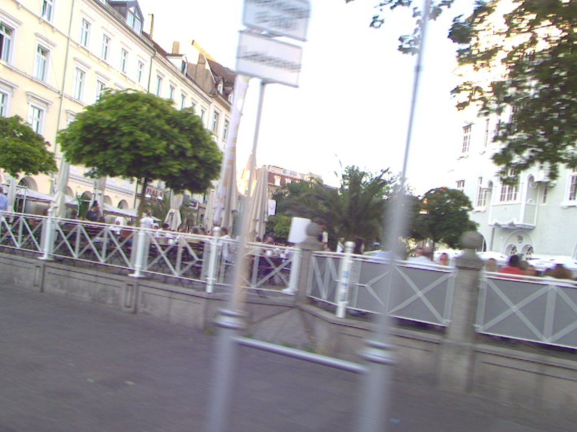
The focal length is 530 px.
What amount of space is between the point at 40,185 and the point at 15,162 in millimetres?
21199

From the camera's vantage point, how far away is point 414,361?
21.2 feet

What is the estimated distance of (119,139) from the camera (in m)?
9.48

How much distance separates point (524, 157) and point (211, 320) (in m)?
6.52

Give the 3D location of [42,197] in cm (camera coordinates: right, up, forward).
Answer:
(-1226, 88, 2606)

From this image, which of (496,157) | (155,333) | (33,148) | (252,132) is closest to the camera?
(252,132)

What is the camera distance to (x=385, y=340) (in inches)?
266

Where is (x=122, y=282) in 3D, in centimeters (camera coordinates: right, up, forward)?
(-286, -110, 896)

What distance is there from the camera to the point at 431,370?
6.41 m

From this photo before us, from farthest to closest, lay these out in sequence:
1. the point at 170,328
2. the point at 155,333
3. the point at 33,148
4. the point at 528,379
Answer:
1. the point at 33,148
2. the point at 170,328
3. the point at 155,333
4. the point at 528,379

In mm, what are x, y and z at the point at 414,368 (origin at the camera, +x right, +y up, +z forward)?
(1523, -1793, 6467)

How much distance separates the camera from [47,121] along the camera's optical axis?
31.9 metres

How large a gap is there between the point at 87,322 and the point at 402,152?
257 inches

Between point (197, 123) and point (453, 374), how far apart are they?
21.3 ft

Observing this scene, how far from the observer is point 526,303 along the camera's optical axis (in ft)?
20.2

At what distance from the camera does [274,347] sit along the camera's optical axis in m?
7.52

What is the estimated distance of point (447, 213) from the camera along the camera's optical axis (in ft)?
51.3

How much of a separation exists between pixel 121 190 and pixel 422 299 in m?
36.8

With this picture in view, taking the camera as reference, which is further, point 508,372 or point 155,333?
point 155,333

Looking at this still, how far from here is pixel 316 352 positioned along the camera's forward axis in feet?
23.8

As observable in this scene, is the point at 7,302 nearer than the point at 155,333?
No

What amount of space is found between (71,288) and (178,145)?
323 cm

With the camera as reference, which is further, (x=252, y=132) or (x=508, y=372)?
(x=508, y=372)
